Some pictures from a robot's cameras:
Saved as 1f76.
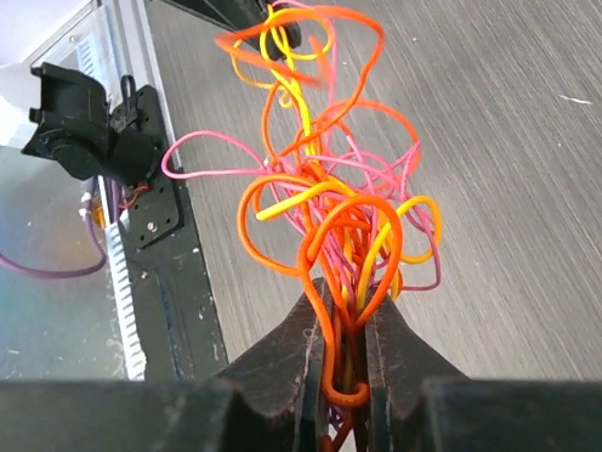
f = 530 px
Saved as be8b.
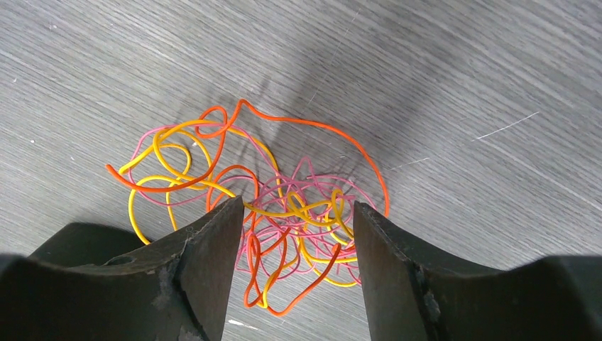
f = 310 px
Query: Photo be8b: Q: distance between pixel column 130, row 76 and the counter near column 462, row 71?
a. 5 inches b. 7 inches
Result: b
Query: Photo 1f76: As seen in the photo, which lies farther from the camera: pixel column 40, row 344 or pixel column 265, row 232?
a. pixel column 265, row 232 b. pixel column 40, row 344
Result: b
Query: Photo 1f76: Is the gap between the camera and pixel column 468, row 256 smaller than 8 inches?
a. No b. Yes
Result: a
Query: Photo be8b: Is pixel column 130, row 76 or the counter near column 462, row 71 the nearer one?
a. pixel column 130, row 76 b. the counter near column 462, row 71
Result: b
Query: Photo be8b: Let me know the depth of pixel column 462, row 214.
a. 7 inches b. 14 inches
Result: a
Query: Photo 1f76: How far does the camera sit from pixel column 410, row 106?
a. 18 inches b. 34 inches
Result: a
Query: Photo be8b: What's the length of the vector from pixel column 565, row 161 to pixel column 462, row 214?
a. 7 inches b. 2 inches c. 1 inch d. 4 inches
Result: b
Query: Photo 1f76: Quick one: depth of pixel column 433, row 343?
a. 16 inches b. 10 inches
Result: a
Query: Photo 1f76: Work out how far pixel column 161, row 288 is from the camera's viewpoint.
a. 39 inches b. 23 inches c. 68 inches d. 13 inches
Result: b
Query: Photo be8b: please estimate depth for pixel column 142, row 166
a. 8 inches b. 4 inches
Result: a
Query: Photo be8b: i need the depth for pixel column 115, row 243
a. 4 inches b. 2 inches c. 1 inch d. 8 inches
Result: d
